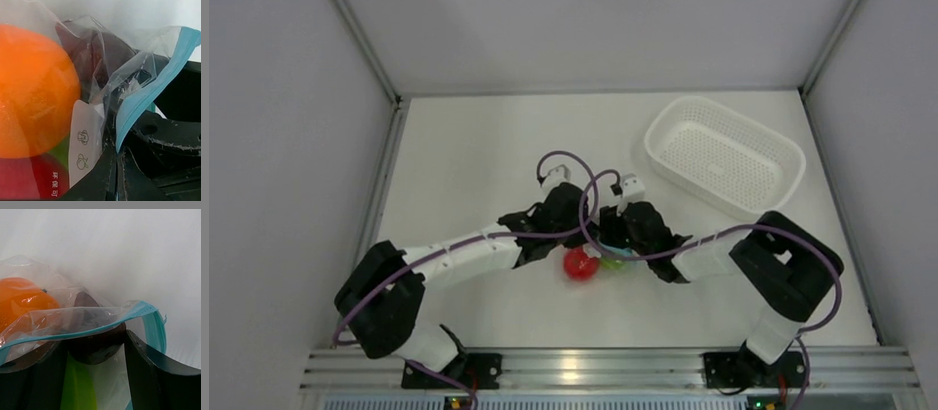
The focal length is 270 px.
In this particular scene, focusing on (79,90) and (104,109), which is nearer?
(104,109)

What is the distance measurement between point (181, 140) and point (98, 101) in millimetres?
58

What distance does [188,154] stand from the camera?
0.111 meters

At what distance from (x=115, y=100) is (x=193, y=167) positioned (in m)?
0.060

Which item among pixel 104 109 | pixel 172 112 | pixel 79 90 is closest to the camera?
pixel 104 109

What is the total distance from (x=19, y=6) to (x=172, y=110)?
13.1 centimetres

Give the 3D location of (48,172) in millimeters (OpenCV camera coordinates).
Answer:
(-33, 47, 176)

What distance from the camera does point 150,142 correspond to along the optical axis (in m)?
0.130

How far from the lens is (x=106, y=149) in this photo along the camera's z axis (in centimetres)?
13.8

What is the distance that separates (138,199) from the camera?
7.6 cm

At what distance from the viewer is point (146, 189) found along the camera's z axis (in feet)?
0.280

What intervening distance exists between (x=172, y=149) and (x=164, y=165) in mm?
15

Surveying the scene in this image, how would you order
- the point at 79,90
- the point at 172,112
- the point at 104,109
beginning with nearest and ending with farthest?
1. the point at 104,109
2. the point at 79,90
3. the point at 172,112

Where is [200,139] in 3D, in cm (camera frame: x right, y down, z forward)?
(4.4, 1.7, 11.5)

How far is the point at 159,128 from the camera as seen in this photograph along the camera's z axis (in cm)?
13.6

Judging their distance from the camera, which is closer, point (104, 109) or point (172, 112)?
point (104, 109)

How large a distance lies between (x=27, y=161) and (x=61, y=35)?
95 mm

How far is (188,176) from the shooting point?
0.115 m

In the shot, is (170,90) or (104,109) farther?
(170,90)

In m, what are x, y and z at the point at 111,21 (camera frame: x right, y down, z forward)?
(0.009, -0.064, 0.229)

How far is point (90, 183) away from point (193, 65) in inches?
5.01

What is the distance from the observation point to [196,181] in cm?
11.3

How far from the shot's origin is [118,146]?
0.436 feet
